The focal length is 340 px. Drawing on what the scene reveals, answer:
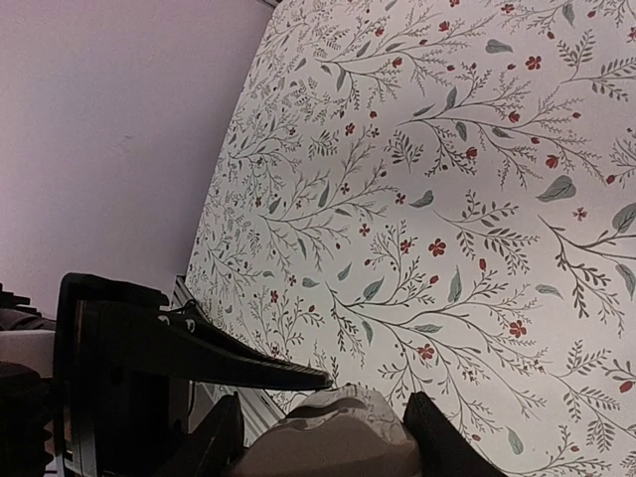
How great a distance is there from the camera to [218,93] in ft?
2.355

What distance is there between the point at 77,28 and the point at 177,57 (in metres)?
0.241

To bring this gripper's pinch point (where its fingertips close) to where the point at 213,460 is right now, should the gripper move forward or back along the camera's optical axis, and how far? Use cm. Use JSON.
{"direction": "back", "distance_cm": 2.7}

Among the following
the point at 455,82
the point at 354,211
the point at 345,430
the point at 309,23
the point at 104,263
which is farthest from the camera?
the point at 104,263

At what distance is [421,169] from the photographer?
325 mm

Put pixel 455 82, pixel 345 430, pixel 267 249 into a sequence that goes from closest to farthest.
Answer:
pixel 345 430
pixel 455 82
pixel 267 249

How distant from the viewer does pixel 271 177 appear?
0.530 m

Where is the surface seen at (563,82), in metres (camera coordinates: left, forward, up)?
(-0.210, 0.219, 0.133)

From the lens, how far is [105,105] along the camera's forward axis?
57.3 centimetres

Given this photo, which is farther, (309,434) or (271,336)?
(271,336)

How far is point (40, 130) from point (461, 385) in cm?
80.1

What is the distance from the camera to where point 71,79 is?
507 millimetres

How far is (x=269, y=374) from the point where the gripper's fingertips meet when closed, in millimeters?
22

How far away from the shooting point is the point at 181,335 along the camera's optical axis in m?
0.103

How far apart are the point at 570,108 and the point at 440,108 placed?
13.5 centimetres

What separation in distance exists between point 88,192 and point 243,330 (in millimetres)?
449

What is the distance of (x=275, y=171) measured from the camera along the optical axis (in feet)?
1.727

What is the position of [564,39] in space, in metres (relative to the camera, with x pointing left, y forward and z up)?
(-0.224, 0.217, 0.181)

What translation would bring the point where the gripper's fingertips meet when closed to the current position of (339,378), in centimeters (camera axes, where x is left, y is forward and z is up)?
(-2.1, 26.5, -10.5)

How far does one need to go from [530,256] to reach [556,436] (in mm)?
146

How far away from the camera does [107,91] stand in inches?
22.29

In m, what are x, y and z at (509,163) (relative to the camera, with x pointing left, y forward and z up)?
(-0.162, 0.256, 0.063)

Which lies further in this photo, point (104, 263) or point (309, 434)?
point (104, 263)

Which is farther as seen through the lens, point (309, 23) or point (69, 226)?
point (69, 226)

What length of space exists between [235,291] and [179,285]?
0.952 feet

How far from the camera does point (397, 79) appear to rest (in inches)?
14.40

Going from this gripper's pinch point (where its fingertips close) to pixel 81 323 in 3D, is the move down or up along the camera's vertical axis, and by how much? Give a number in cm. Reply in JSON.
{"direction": "up", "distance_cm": 2.1}
